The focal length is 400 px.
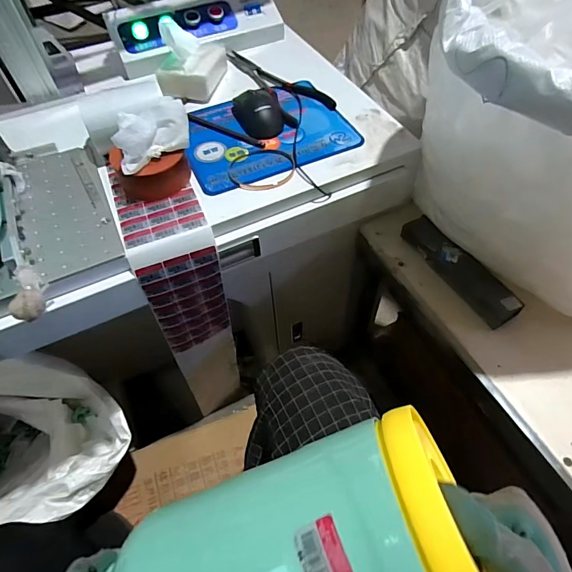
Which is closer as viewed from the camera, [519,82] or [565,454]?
[519,82]

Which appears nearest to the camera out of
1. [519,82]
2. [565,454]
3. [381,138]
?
[519,82]

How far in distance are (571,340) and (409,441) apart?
456 mm

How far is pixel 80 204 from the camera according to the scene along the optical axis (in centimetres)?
52.8

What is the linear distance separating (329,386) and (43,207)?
436 mm

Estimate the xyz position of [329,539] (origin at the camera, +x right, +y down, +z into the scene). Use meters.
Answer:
(0.023, 0.134, 0.211)

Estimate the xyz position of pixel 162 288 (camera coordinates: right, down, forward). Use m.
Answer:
(-0.165, 0.003, 0.535)

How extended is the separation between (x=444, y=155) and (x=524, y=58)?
0.163m

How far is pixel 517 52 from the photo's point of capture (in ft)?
1.090

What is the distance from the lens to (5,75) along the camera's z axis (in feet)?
2.091

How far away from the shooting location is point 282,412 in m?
0.447

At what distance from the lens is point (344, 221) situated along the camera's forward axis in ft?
2.010

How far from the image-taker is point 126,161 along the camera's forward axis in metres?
0.504

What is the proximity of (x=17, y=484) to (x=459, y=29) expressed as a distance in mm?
1094

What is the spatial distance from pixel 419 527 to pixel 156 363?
3.200 feet

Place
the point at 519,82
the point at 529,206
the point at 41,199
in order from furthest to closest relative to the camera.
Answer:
1. the point at 41,199
2. the point at 529,206
3. the point at 519,82

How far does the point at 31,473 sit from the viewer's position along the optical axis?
0.868 metres

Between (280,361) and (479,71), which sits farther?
(280,361)

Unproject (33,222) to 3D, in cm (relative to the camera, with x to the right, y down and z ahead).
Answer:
(-32.6, -8.2, 51.7)

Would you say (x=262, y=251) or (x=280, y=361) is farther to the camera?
(x=262, y=251)

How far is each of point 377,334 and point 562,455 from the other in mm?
590

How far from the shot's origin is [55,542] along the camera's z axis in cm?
48.3

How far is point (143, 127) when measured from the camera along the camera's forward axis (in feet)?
1.651
